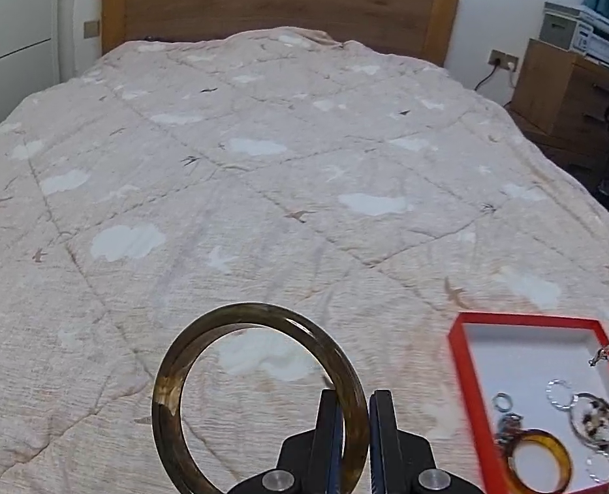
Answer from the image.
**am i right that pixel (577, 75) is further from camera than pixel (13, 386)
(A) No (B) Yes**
B

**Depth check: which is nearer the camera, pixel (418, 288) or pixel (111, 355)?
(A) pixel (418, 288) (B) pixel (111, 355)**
B

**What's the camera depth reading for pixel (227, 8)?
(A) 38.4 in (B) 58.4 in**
B

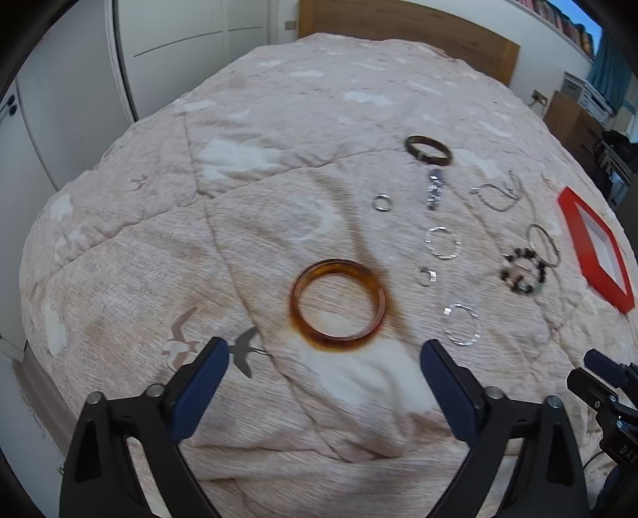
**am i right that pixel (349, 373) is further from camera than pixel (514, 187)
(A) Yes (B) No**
B

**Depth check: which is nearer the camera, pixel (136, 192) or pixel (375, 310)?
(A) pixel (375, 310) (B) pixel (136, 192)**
A

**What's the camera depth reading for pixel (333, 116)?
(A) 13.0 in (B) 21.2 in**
A

